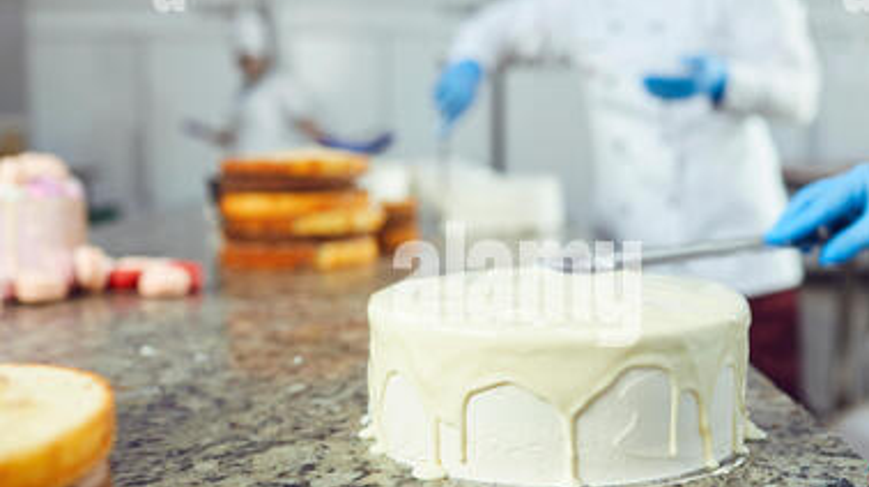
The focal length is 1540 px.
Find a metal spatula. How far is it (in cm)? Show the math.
Position in the image: (654, 256)
Edge pixels: (543, 265), (773, 246)
Apparent size = √((773 − 543)² + (265 − 246)²) = 231 px
Actual size ≈ 16.1 cm
Depth = focal length × actual size ÷ apparent size = 1540 × 16.1 ÷ 231 = 107.3 cm
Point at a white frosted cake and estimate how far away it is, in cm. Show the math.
Position in the image: (557, 375)
Edge pixels: (373, 375), (746, 375)
Apparent size = 746 − 373 = 373 px
Actual size ≈ 22.3 cm
Depth = focal length × actual size ÷ apparent size = 1540 × 22.3 ÷ 373 = 92.1 cm
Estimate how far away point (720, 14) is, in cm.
163.3
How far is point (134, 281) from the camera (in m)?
1.39
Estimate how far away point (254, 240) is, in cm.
152.2
